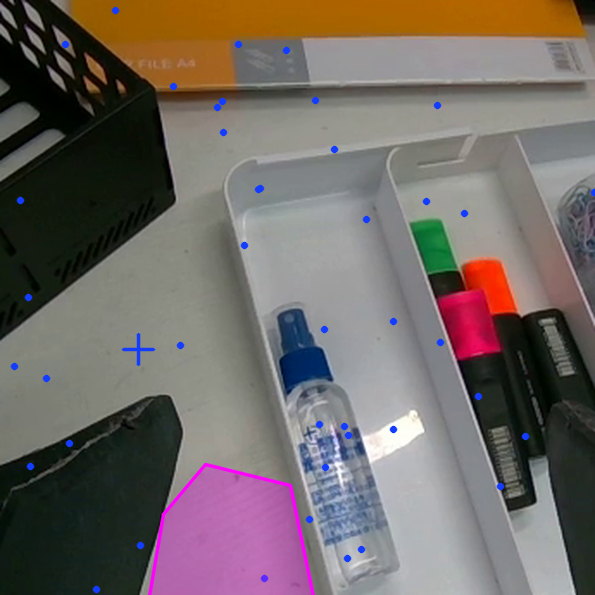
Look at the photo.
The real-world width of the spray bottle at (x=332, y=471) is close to 28 millimeters.
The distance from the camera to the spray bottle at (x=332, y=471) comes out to 294 millimeters.
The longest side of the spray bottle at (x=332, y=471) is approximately 127 millimeters.
